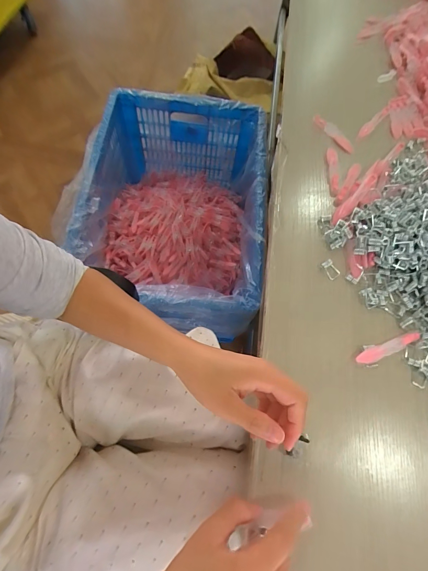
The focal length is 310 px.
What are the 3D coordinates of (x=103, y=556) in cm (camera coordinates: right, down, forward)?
(-11.7, 28.6, 32.7)

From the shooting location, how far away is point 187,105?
3.089 ft

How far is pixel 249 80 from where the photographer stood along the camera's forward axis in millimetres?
1364

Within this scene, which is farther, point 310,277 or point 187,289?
point 187,289

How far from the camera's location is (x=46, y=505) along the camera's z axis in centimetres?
37.0

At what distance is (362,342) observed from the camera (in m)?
0.339

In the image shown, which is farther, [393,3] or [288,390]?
[393,3]

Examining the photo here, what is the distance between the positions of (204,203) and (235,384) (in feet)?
2.739

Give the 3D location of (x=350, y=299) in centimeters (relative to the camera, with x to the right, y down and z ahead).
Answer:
(16.0, 1.7, 36.2)

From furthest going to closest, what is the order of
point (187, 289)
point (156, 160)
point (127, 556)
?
1. point (156, 160)
2. point (187, 289)
3. point (127, 556)

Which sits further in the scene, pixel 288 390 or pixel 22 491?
pixel 22 491

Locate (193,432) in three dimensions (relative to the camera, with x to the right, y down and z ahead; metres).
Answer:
(-0.023, 0.169, 0.357)

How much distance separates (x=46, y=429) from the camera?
1.297 ft

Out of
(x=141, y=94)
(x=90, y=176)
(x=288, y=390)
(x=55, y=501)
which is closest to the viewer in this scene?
(x=288, y=390)

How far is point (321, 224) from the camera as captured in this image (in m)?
0.397

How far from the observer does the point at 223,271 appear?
36.47 inches

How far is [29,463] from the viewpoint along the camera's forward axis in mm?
348

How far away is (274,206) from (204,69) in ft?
4.395

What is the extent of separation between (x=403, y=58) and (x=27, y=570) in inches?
35.26

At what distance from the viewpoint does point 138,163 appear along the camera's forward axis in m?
1.195

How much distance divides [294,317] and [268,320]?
0.096 feet

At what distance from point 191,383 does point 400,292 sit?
0.881 ft

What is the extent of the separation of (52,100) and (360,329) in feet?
5.798
